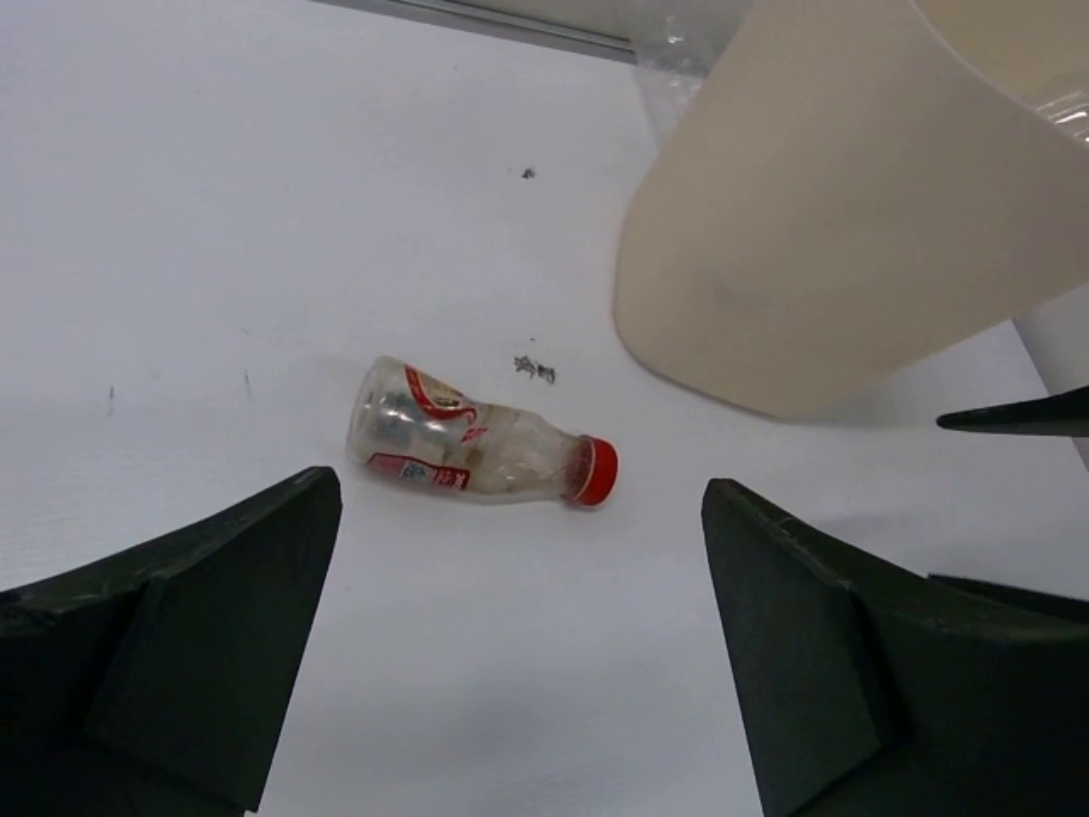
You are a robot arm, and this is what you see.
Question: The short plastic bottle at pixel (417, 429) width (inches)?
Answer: Roughly 2.0 in.

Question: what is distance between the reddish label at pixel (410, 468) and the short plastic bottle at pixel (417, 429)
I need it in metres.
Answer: Looks like 0.024 m.

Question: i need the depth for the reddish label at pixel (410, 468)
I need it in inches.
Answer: It's roughly 13.5 in from the lens.

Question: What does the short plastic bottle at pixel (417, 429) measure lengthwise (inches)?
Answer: Probably 5.9 in.

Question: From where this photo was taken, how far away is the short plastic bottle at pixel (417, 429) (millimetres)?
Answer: The depth is 329 mm.

